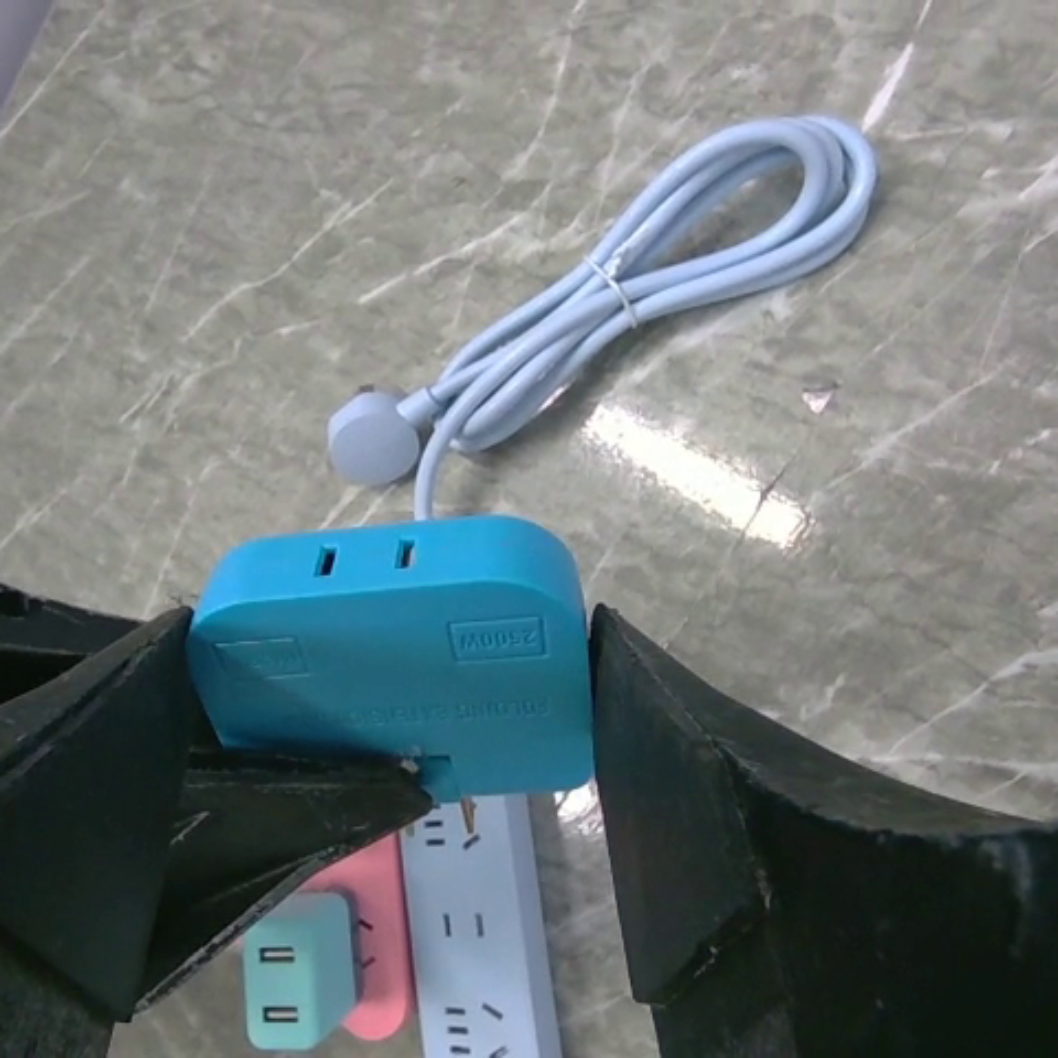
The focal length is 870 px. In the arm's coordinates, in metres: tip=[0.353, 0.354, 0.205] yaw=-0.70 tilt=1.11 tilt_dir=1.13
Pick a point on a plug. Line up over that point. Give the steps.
Plug: pixel (298, 957)
Spot straight below the gripper: (388, 632)
Offset right in the picture ≈ -0.099 m
Offset up in the picture ≈ -0.097 m
Picture right, in the arm's axes = (cos(yaw), sin(yaw)) = (cos(-0.70), sin(-0.70)) = (0.765, -0.644)
Picture up, in the arm's axes = (-sin(yaw), cos(yaw)) = (0.644, 0.765)
Move = offset right × picture right + offset up × picture up = -0.099 × (0.765, -0.644) + (-0.097) × (0.644, 0.765) = (-0.138, -0.010) m
Goal = tip + move = (0.353, 0.354) + (-0.138, -0.010) = (0.215, 0.344) m
Length of the move = √((-0.138)² + (-0.010)²) = 0.138 m
Already lined up (within 0.02 m)? 0.138 ≥ 0.02, so no
